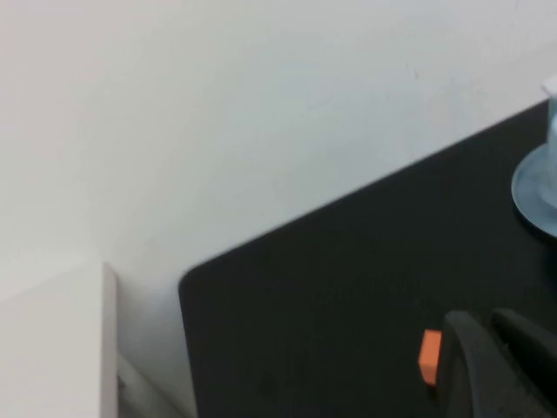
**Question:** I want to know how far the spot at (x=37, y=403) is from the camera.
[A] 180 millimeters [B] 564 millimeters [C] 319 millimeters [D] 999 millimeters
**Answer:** [B]

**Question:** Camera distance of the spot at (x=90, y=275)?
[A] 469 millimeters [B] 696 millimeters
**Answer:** [B]

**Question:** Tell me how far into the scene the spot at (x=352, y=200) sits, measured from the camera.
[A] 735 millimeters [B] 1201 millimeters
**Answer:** [A]

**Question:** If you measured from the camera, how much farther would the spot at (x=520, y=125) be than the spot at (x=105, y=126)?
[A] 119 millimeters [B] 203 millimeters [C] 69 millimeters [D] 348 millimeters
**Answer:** [A]

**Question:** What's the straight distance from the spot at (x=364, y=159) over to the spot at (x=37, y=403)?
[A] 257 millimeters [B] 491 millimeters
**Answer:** [B]

